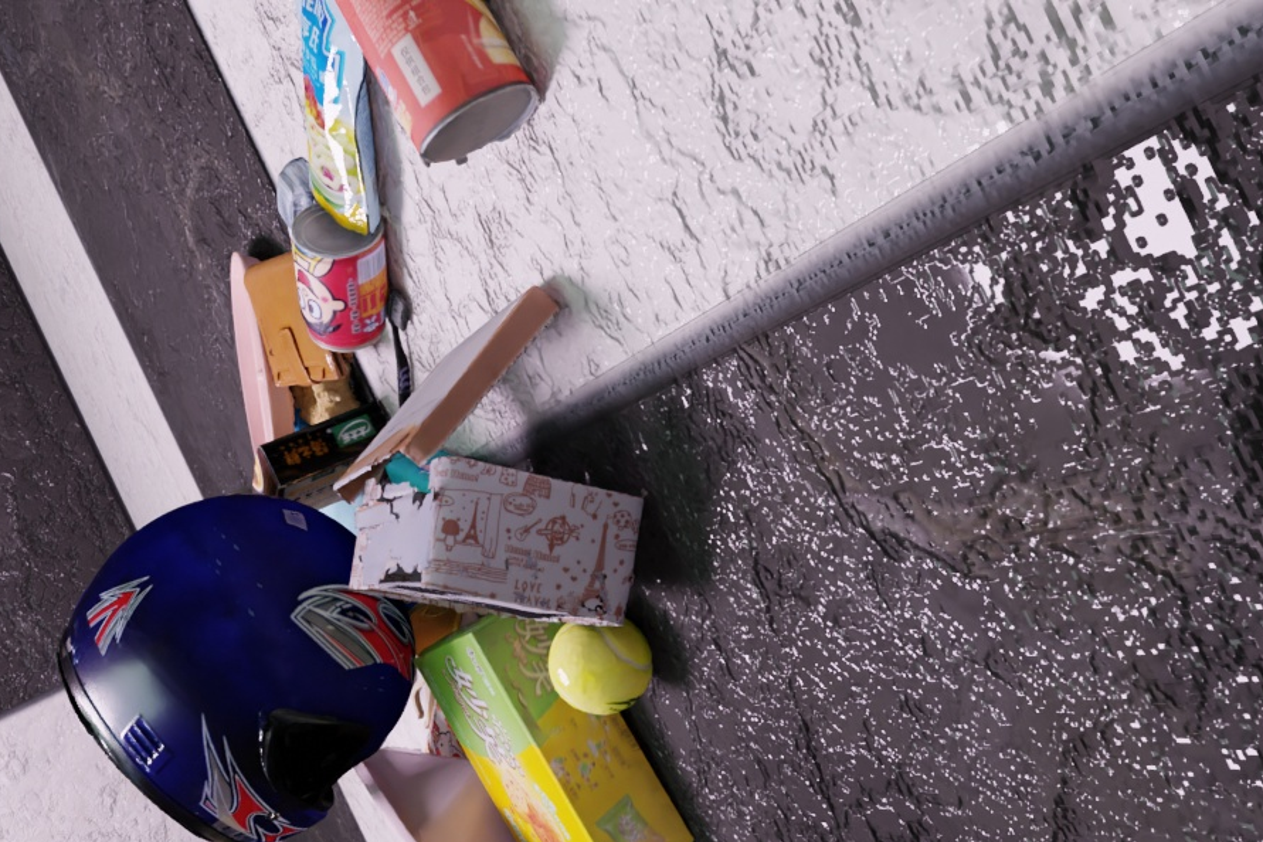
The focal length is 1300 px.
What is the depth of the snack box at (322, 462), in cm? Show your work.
Edge pixels: (257, 464), (387, 416)
Actual size ≈ 11.7 cm
Apparent size = √((387 - 257)² + (464 - 416)²) = 139 px
Distance from the camera = focal length × actual size / apparent size = 1300 × 11.7 / 139 = 109.4 cm
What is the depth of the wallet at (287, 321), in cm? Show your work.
Edge pixels: (270, 258), (313, 384)
Actual size ≈ 10.8 cm
Apparent size = √((313 - 270)² + (384 - 258)²) = 133 px
Distance from the camera = focal length × actual size / apparent size = 1300 × 10.8 / 133 = 105.6 cm
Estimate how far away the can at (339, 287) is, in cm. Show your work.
Edge pixels: (320, 206), (328, 350)
Actual size ≈ 10.5 cm
Apparent size = √((328 - 320)² + (350 - 206)²) = 144 px
Distance from the camera = focal length × actual size / apparent size = 1300 × 10.5 / 144 = 94.8 cm
